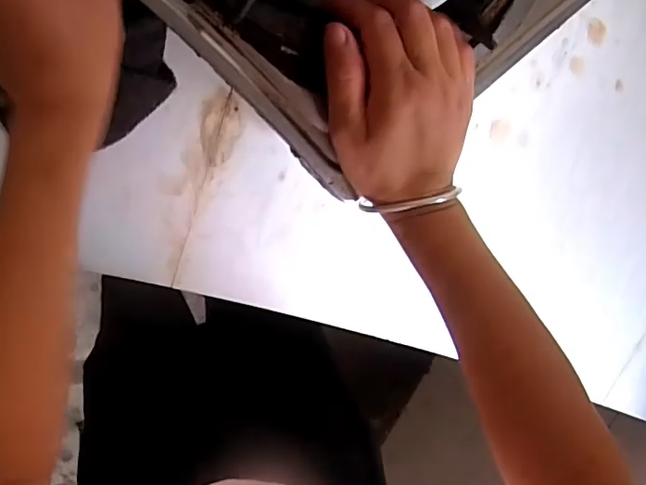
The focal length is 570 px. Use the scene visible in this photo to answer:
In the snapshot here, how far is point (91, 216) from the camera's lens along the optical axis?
1.351 ft

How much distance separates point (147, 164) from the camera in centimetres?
41.3

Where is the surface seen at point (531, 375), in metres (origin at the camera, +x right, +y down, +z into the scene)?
(0.115, 0.062, 0.288)

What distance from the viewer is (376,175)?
1.040ft

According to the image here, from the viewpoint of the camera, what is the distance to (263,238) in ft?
1.523

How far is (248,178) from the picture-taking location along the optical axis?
44.6 cm

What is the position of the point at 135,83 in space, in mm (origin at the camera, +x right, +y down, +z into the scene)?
(-119, -114, 370)

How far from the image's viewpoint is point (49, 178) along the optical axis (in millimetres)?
231

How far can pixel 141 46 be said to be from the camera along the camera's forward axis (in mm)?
362

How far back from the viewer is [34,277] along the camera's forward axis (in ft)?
0.761

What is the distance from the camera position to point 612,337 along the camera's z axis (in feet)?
2.140
